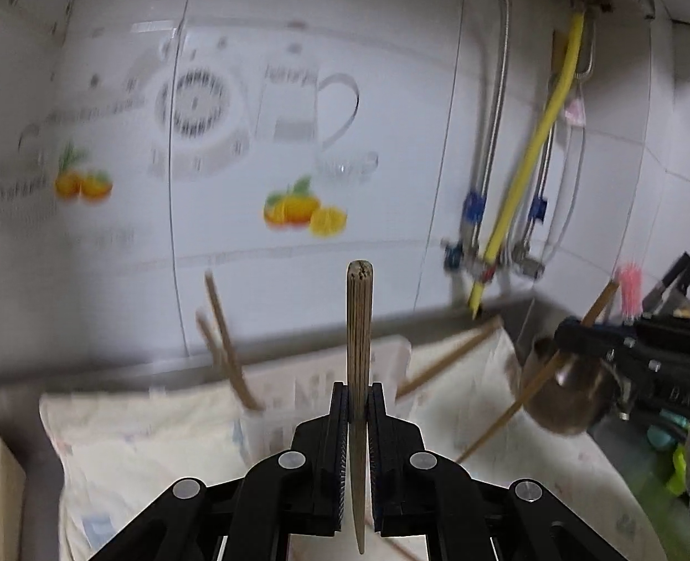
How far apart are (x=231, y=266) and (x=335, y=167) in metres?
0.16

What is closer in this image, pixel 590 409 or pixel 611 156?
pixel 590 409

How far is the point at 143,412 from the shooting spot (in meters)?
0.32

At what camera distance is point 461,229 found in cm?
48.6

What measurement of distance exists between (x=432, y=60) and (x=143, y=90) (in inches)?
12.98

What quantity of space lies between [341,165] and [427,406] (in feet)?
1.18

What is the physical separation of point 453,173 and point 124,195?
405mm

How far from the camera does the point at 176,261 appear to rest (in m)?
0.33

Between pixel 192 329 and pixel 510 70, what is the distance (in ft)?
1.87

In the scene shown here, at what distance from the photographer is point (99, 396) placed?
293 millimetres

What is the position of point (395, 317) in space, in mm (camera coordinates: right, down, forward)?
(74, 54, 498)

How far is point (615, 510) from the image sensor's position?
0.27 meters

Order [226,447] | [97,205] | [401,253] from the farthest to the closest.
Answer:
[401,253] → [226,447] → [97,205]

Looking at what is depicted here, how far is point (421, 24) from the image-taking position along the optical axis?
0.33 m

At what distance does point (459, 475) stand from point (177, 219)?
0.34 metres

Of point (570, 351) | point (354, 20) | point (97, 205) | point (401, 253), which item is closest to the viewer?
point (570, 351)

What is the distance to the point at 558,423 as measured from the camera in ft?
1.36

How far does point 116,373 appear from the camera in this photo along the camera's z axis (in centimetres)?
31.5

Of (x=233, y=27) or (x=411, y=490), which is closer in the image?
(x=411, y=490)

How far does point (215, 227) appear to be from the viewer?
1.105 feet

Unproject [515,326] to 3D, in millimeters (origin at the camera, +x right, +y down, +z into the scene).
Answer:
(352, 90, 637)

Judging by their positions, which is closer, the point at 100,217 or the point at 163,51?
the point at 163,51

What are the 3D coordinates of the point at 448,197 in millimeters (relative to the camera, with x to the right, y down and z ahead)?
(144, -119, 455)
